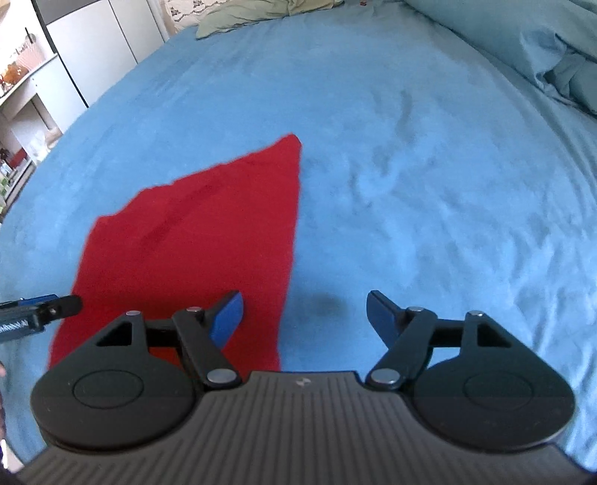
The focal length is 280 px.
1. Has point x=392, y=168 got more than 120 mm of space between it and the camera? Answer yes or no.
Yes
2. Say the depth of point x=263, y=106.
Approx. 401 mm
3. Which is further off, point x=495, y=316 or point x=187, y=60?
Point x=187, y=60
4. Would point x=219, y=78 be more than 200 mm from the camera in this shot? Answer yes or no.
Yes
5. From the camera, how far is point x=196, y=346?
Approx. 70 mm
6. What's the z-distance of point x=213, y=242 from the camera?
Approx. 204 mm
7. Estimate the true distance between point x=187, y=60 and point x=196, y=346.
Approx. 958 mm
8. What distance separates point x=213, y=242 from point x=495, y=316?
Approx. 223 mm
